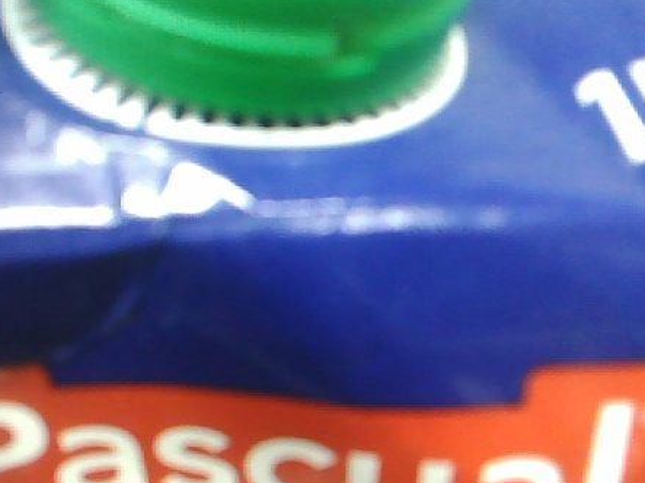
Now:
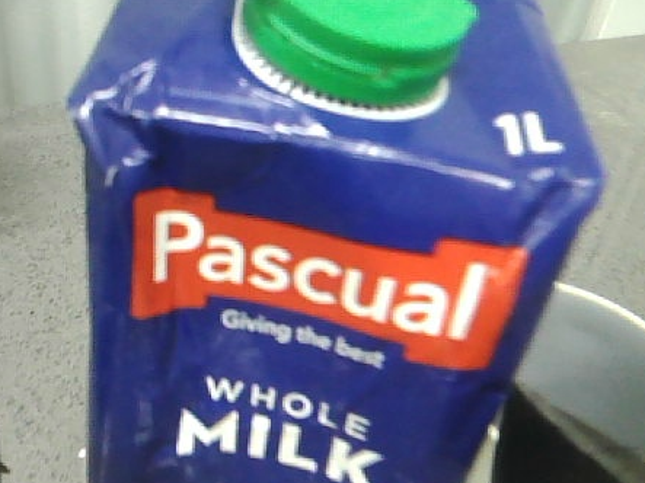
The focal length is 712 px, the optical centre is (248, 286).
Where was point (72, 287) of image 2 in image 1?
hidden
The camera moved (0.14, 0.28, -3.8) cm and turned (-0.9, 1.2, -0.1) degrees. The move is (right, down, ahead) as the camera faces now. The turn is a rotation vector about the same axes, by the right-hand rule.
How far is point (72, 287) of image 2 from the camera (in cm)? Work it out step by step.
Same point in image 1: hidden, so can't triangulate
Estimated depth: about 36.9 cm
